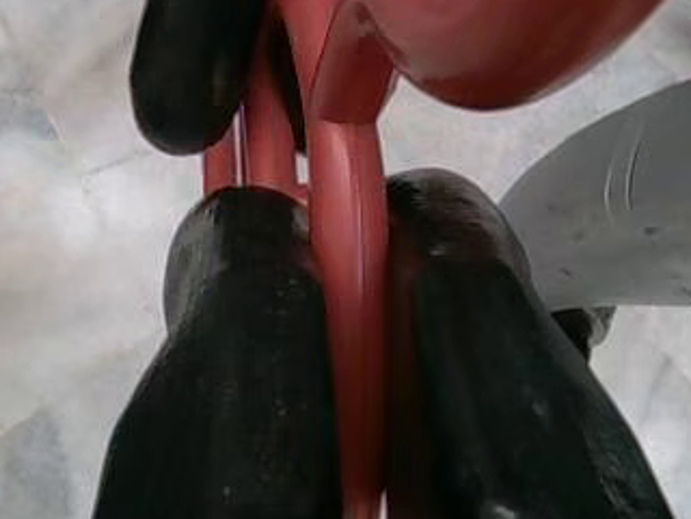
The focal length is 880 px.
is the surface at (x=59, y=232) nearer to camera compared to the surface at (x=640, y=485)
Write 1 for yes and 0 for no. 0
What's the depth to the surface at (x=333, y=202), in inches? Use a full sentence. The surface at (x=333, y=202) is at a depth of 3.1in.
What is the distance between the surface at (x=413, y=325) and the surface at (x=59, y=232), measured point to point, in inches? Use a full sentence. The Euclidean distance from the surface at (x=413, y=325) to the surface at (x=59, y=232) measures 34.4in.
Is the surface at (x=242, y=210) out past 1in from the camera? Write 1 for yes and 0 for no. 1
